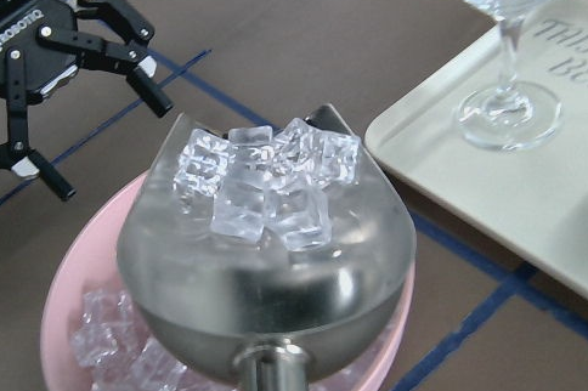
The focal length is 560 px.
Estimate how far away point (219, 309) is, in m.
0.16
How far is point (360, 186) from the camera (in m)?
0.20
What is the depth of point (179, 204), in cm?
19.4
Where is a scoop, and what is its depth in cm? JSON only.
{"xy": [264, 317], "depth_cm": 15.7}
